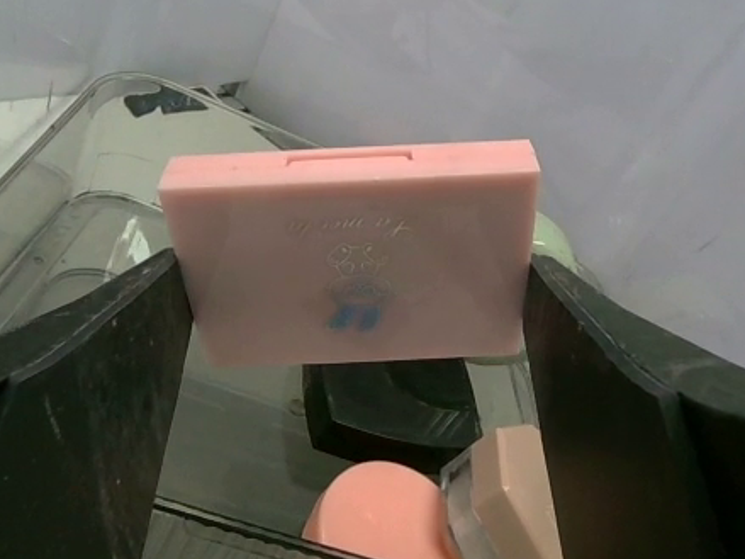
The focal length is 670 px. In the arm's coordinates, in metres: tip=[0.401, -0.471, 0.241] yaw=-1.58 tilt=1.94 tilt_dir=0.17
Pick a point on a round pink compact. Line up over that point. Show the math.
Round pink compact: at (380, 510)
Where the gripper would land: (356, 268)
Offset right in the image ≈ 0.047 m
Offset up in the image ≈ 0.012 m (as if seen from straight overhead; perspective puts the point's pixel below the landing spot)
Image right, in the arm's axes = (cos(yaw), sin(yaw)) = (cos(-1.58), sin(-1.58)) = (-0.009, -1.000)
Image up, in the arm's axes = (-sin(yaw), cos(yaw)) = (1.000, -0.009)
Move = offset right * image right + offset up * image up = 0.047 * (-0.009, -1.000) + 0.012 * (1.000, -0.009) = (0.012, -0.047) m
Goal = tip + move = (0.401, -0.471) + (0.012, -0.047) = (0.413, -0.518) m
Distance to move = sqrt(0.012^2 + (-0.047)^2) = 0.049 m
Lined up to begin with (within 0.02 m)? 0.049 >= 0.02, so no
